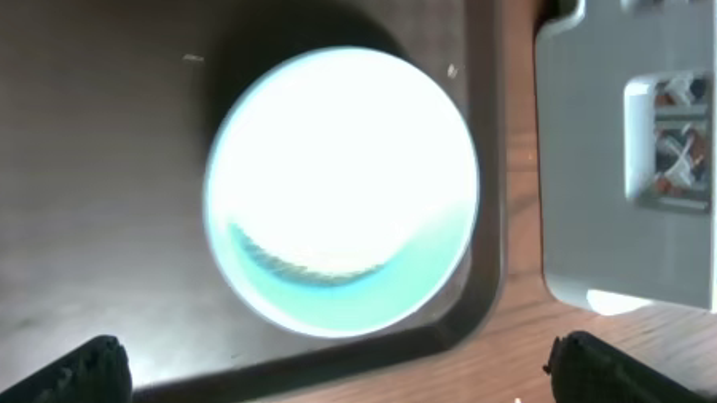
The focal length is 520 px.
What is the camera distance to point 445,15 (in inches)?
10.81

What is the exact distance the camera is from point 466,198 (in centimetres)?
24.8

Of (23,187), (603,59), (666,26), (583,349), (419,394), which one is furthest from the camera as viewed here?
(419,394)

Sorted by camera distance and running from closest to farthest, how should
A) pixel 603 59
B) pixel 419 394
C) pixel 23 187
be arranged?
1. pixel 23 187
2. pixel 603 59
3. pixel 419 394

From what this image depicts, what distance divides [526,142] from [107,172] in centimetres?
22.8

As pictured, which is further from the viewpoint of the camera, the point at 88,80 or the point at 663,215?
the point at 663,215

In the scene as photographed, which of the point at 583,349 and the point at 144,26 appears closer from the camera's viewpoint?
the point at 583,349

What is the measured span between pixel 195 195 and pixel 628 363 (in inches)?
7.65

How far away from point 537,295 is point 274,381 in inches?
6.75

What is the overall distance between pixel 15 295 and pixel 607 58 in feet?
0.975

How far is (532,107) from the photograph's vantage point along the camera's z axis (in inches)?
12.16

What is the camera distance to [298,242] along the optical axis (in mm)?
256

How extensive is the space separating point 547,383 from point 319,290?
18.7 cm

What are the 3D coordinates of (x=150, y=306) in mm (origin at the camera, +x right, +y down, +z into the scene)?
(-94, 48, 232)

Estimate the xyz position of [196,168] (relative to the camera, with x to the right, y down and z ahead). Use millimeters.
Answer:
(-74, -15, 233)

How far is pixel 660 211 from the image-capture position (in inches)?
9.97

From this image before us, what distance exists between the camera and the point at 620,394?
78 mm

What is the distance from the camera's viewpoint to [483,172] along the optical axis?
0.290 metres

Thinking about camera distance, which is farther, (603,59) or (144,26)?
(603,59)

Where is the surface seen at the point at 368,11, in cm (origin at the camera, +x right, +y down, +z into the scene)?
(0.5, -9.6, 25.7)

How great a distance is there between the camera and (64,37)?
20.4 cm

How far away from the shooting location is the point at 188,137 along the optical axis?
229 mm

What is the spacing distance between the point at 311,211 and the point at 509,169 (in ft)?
0.409
